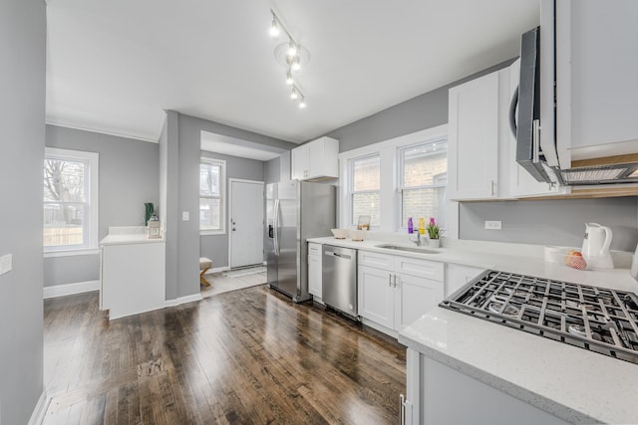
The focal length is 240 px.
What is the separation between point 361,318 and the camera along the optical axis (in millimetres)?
2719

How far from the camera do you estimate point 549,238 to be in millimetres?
1972

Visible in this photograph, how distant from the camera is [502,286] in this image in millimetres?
1175

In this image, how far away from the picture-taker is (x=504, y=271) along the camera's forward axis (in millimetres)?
1460

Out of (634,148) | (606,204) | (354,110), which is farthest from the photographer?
(354,110)

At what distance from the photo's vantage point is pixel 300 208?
3502 mm

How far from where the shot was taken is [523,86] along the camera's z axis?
521 millimetres

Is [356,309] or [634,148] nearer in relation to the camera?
[634,148]

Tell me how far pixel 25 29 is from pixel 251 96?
1.79 meters

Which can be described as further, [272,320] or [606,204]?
[272,320]

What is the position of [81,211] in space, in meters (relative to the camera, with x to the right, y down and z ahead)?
(-3.82, -0.02, 3.84)

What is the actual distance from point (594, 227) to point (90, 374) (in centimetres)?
389

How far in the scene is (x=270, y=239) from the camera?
4.09 m

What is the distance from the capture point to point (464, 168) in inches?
84.3

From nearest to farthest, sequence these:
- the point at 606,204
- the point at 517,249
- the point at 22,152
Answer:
the point at 22,152 < the point at 606,204 < the point at 517,249

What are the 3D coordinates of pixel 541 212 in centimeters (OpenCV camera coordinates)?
(188, 0, 202)

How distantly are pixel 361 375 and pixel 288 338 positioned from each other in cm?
84

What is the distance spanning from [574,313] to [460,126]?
5.75 feet

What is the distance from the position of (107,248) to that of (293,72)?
299 cm

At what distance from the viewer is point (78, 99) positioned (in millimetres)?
2955

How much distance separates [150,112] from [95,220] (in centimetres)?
205

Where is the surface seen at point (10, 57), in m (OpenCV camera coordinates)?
(-1.51, -0.76, 1.17)

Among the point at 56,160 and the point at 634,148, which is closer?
the point at 634,148
